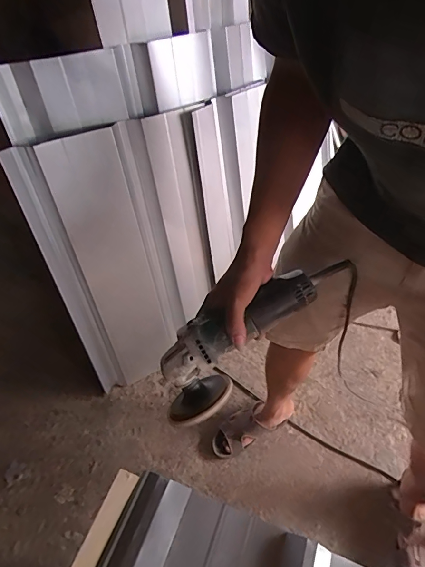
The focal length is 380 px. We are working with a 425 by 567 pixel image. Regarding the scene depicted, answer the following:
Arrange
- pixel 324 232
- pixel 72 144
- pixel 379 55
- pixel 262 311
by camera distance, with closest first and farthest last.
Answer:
pixel 379 55, pixel 262 311, pixel 324 232, pixel 72 144

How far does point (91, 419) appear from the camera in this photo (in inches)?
48.47

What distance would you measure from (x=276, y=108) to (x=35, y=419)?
1.251 m

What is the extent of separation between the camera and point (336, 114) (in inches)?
13.09

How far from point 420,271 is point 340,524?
2.824 ft

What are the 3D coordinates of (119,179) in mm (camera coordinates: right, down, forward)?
(-264, -296, 1067)

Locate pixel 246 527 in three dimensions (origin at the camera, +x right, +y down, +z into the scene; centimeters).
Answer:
(5.7, 41.7, 64.2)

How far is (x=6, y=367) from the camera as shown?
1.489 meters

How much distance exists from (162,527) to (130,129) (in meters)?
0.847

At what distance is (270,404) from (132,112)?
874 mm

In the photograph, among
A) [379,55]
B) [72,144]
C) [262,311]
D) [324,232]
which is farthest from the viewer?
[72,144]

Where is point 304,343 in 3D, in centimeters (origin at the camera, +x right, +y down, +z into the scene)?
(18.9, 12.2, 76.9)

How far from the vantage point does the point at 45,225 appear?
0.937m

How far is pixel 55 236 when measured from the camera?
0.983m

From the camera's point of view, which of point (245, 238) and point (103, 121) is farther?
point (103, 121)

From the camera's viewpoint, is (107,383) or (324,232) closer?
(324,232)

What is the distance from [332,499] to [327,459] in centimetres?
10.8

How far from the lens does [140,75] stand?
89.9 cm

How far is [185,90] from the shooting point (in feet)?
3.087

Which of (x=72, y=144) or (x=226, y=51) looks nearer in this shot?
(x=72, y=144)

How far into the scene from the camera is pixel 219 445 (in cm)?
113.9

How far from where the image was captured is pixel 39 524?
1028 mm

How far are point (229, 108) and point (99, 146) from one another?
0.363 m
